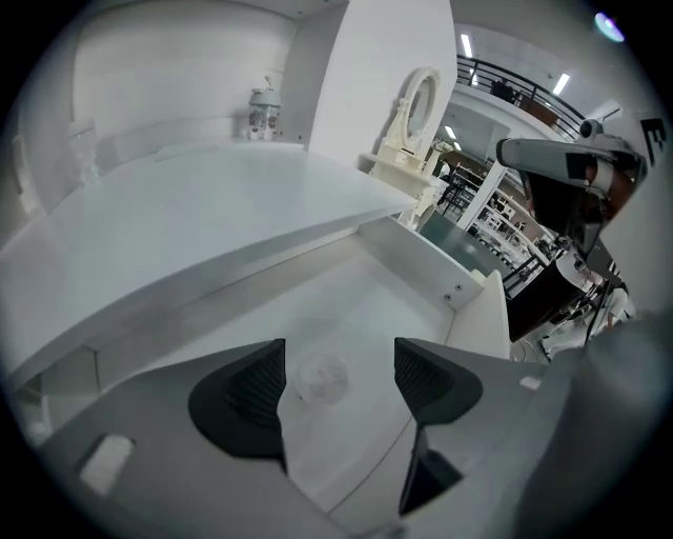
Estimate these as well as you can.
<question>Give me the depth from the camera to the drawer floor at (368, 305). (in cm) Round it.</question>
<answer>25cm</answer>
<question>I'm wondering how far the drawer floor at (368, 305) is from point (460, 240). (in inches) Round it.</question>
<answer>128in</answer>
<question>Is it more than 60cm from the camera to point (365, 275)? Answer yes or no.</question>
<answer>no</answer>
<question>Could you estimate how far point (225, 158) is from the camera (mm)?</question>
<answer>223mm</answer>
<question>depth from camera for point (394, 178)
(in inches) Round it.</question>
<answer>33in</answer>
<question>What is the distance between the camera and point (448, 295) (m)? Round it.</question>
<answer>0.28m</answer>
